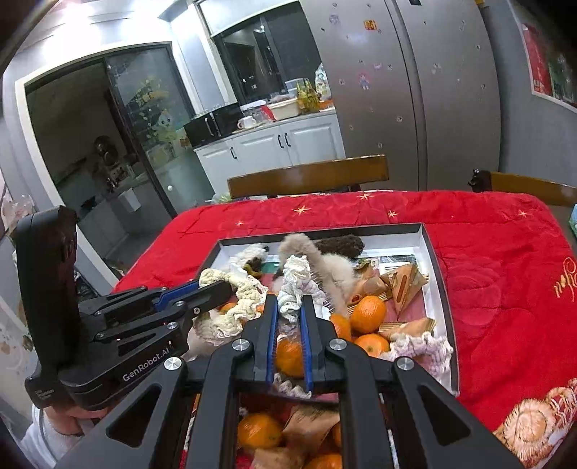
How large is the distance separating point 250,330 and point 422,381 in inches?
2.86

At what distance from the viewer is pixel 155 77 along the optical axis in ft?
4.416

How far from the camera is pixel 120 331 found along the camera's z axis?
0.098m

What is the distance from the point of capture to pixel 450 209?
0.986 feet

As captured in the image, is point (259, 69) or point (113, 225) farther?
point (113, 225)

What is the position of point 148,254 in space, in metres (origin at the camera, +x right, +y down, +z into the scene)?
(-0.361, 0.024, 0.493)

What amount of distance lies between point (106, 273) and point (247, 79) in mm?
2025

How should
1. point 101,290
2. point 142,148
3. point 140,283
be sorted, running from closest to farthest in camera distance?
point 140,283, point 101,290, point 142,148

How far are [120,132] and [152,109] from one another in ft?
6.580

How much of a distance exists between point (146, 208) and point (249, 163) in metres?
1.538

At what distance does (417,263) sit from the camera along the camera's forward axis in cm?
24.5

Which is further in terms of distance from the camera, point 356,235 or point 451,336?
point 356,235

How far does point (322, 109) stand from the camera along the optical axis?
1378mm

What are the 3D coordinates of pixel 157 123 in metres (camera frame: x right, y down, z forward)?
(-1.149, -1.065, 1.490)

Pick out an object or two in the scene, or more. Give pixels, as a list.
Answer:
- white lacy scrunchie (297, 285)

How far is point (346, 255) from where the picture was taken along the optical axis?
0.269 m

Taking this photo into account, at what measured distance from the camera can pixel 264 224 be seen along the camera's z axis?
1.421ft

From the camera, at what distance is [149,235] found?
103.25 inches
